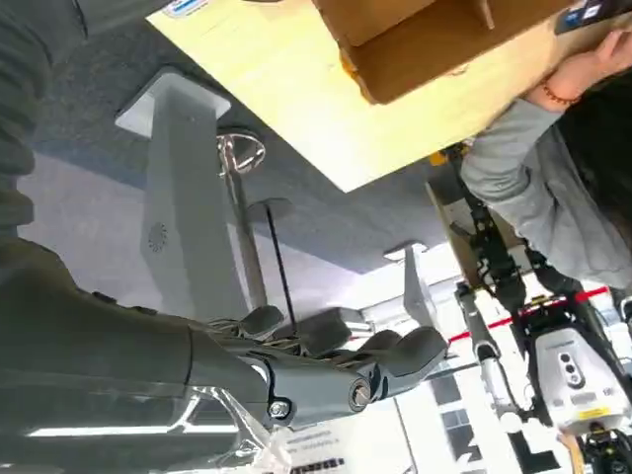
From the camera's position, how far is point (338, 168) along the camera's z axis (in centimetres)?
68.0

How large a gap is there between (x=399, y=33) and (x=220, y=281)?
3.195 feet

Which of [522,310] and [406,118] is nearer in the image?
[406,118]

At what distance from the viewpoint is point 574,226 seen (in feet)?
2.369

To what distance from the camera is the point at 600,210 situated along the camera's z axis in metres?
0.715

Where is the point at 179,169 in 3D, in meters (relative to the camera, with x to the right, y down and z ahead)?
(-0.417, -0.207, 1.306)

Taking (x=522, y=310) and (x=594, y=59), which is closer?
(x=594, y=59)

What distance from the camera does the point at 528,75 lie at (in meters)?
0.586

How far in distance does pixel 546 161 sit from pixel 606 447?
1225 millimetres

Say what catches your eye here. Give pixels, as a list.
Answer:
- card (186, 7)

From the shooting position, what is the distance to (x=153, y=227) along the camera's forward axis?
128.0 cm

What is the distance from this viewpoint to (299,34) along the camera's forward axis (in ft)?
1.381

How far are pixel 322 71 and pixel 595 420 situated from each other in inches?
60.74

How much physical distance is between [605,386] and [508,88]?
1271 millimetres

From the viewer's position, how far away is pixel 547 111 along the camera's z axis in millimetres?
603

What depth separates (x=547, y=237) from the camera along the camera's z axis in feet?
2.474

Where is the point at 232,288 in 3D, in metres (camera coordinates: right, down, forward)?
(-0.238, 0.148, 1.221)

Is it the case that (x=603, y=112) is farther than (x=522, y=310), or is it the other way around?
(x=522, y=310)
